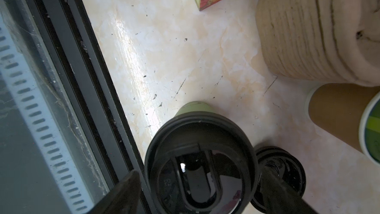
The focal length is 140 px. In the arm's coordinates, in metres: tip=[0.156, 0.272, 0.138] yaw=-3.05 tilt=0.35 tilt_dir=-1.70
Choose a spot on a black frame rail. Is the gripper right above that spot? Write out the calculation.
Black frame rail: pixel (89, 83)
Going straight down, the gripper lands at: (201, 175)
Error right in the image ≈ -0.151 m
Error up in the image ≈ 0.051 m
Image right, in the arm's axes = (cos(yaw), sin(yaw)) = (cos(-3.05), sin(-3.05)) = (-0.996, -0.091)
Image up, in the arm's axes = (-sin(yaw), cos(yaw)) = (0.091, -0.996)
Move = error right × image right + error up × image up = -0.151 × (-0.996, -0.091) + 0.051 × (0.091, -0.996) = (0.155, -0.037) m
New position = tip + move = (0.156, 0.272) + (0.155, -0.037) = (0.311, 0.235) m
Distance to move = √(0.155² + (-0.037)²) = 0.159 m
Lined up (within 0.02 m)? 0.159 ≥ 0.02, so no
